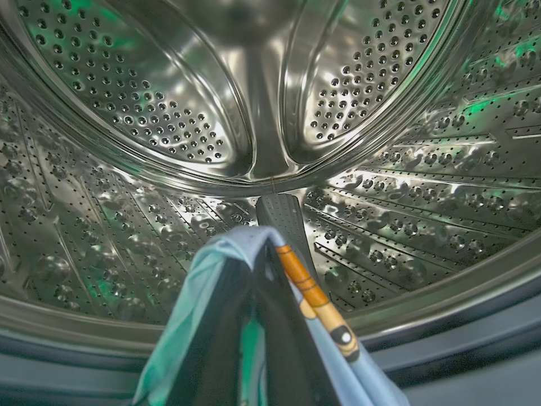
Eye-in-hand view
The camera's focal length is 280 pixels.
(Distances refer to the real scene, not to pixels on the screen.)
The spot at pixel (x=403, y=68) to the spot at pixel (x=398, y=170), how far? ~12.3 cm.
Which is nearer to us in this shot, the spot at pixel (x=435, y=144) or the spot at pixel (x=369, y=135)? The spot at pixel (x=435, y=144).
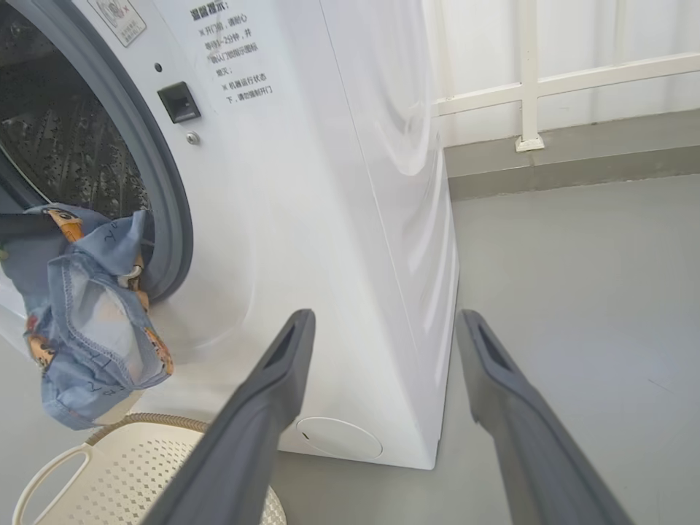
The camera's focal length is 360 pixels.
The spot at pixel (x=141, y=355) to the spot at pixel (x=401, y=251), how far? ~25.7 cm.
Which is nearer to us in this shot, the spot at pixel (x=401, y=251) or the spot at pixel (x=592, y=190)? The spot at pixel (x=401, y=251).
